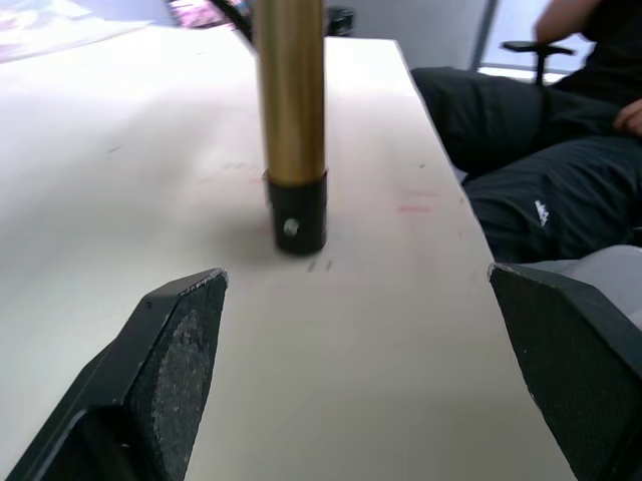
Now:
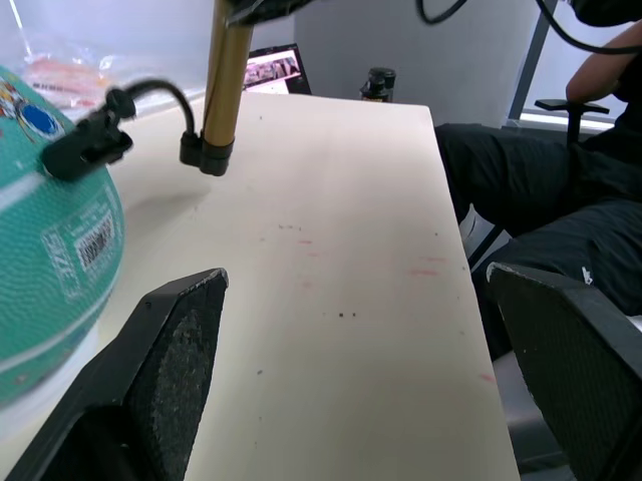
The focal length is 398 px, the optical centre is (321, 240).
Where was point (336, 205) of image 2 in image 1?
hidden
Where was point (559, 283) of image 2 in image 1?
on the gripper
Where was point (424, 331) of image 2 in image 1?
[423, 278]
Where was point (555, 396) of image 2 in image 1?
on the gripper
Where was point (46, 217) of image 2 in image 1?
out of view
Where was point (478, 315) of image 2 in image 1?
[488, 254]
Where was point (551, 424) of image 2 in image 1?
on the gripper
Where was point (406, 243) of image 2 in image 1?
[389, 177]
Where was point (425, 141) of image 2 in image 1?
[399, 74]
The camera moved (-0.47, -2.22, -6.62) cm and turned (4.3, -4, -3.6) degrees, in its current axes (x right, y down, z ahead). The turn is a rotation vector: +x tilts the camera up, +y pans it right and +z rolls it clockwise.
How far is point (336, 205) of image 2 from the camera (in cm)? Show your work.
Same point in image 1: hidden, so can't triangulate
Depth ≈ 38.5 cm
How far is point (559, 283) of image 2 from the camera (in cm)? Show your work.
Same point in image 1: it moves with the camera, so can't triangulate
Depth ≈ 8.0 cm
